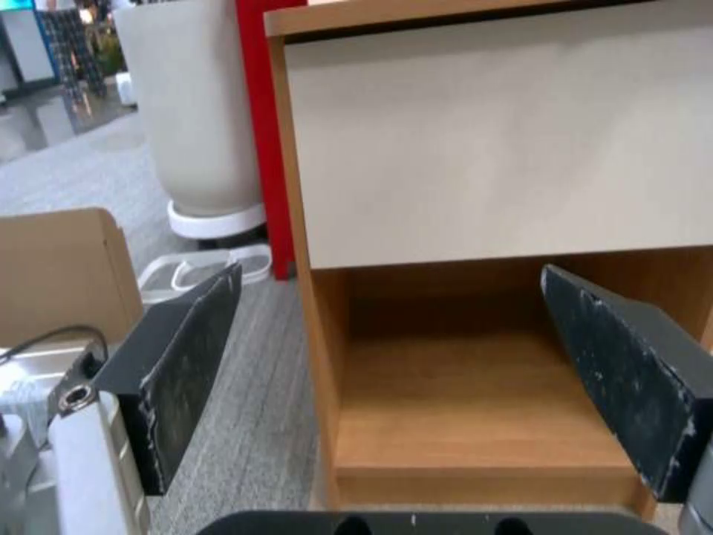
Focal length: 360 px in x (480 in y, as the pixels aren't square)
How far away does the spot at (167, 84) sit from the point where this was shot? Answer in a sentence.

In camera coordinates, the spot at (167, 84) has a depth of 83.3 centimeters.

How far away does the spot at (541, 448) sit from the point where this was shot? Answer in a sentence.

In camera coordinates, the spot at (541, 448) has a depth of 42.9 centimeters.

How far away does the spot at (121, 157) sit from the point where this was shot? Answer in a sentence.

In camera coordinates, the spot at (121, 157) has a depth of 205.3 centimeters.

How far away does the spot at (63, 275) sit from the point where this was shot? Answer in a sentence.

In camera coordinates, the spot at (63, 275) has a depth of 72.3 centimeters.

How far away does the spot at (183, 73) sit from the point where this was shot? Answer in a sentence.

In camera coordinates, the spot at (183, 73) has a depth of 82.4 centimeters.

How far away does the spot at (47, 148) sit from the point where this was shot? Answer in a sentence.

In camera coordinates, the spot at (47, 148) has a depth of 245.9 centimeters.

